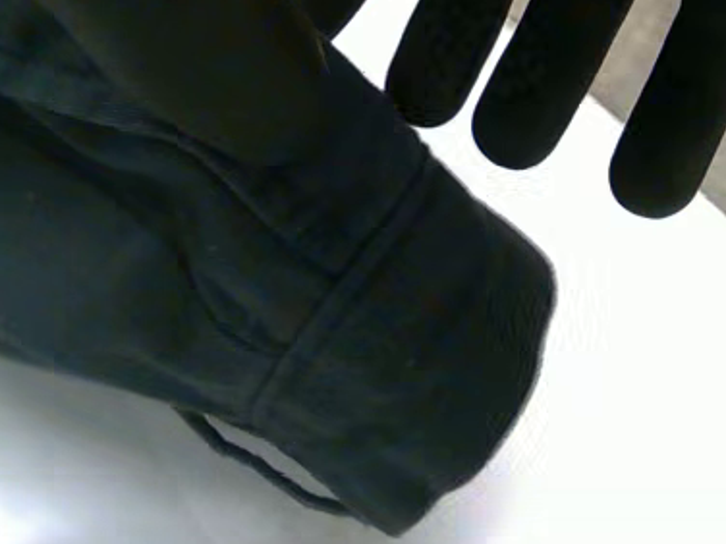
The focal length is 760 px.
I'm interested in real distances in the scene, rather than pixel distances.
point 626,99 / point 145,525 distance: 57.2 centimetres.
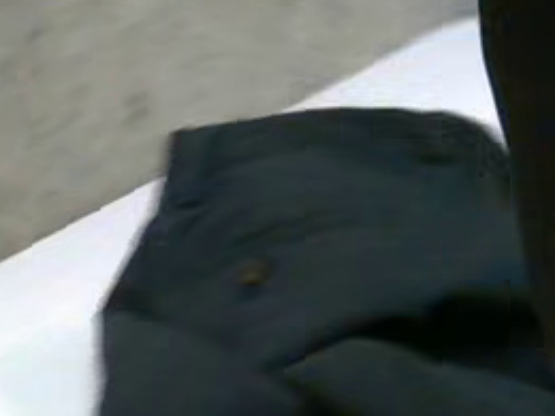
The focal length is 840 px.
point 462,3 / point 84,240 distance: 57.0 centimetres.
